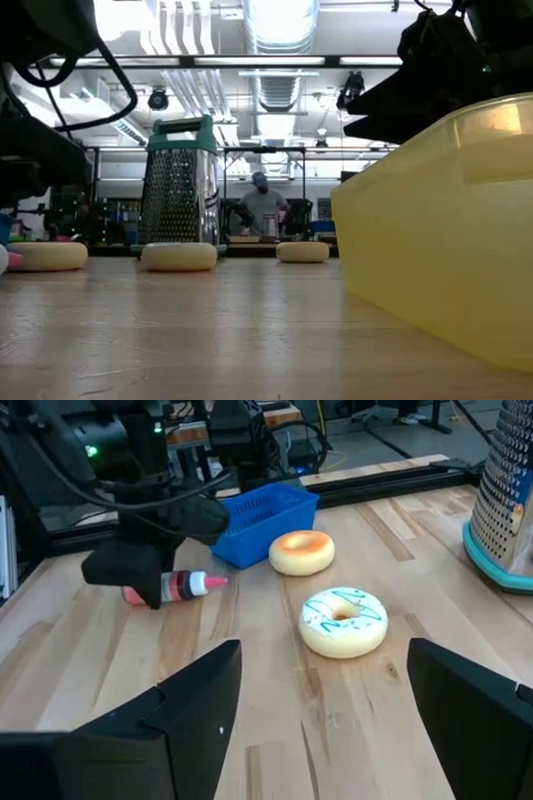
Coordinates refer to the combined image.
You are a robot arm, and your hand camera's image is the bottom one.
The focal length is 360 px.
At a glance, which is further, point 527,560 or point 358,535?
point 358,535

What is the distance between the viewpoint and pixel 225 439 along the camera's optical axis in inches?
20.61

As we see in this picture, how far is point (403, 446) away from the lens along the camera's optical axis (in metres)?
3.50

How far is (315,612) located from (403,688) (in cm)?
10.1

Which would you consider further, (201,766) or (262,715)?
(262,715)

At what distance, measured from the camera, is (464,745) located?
0.07 m

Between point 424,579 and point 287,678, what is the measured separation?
20.0 centimetres

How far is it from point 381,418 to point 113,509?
17.062 feet

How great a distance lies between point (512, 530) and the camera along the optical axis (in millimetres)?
322

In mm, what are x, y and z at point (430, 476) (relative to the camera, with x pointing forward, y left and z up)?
(598, -282, 214)

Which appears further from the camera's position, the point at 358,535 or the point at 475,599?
the point at 358,535

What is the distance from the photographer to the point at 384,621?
31.4 cm

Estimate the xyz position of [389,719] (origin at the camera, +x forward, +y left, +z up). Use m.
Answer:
(0.262, -0.091, -0.089)

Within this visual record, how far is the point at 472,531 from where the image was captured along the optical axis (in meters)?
0.40

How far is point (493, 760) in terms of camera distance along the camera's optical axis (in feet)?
0.21

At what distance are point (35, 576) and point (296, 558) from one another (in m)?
0.41

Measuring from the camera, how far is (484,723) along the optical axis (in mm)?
68
